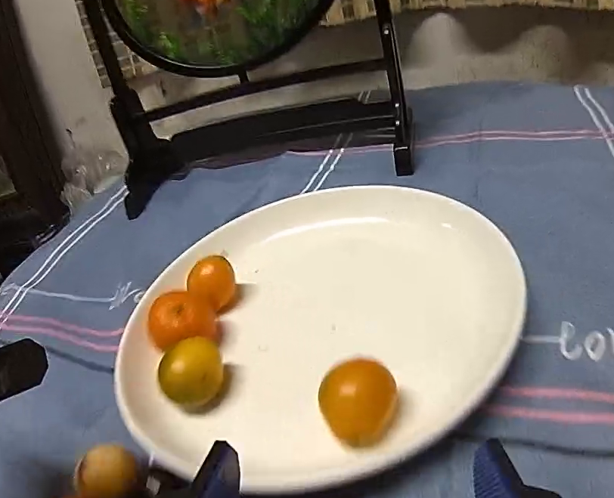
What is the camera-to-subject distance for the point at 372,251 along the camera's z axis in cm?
33.7

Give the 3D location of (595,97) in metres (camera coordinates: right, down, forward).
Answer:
(0.349, -0.208, 0.482)

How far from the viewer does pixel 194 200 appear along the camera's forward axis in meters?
0.511

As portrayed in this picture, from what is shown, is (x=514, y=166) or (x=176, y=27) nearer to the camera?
(x=514, y=166)

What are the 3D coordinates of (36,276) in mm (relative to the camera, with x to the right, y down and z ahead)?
(-320, 18, 484)

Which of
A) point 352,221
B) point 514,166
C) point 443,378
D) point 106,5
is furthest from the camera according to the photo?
point 106,5

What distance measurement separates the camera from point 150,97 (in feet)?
4.439

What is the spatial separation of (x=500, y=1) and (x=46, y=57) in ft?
4.651

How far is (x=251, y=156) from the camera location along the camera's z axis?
23.39 inches

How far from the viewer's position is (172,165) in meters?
0.598

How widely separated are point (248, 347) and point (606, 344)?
21.8 cm

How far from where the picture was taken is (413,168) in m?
0.456

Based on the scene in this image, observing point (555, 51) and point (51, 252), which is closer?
point (51, 252)

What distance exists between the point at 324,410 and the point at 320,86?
3.496ft

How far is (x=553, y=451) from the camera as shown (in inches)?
6.95

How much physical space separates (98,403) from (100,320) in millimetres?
101

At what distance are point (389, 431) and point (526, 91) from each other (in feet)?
1.693

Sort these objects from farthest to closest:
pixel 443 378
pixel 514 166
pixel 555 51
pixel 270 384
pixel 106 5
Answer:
1. pixel 555 51
2. pixel 106 5
3. pixel 514 166
4. pixel 270 384
5. pixel 443 378

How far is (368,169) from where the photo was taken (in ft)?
1.595

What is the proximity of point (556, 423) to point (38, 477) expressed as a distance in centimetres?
32.1

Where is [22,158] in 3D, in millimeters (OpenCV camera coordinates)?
(-986, -353, 1381)

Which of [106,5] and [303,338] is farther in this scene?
[106,5]

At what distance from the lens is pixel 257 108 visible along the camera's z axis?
4.061ft
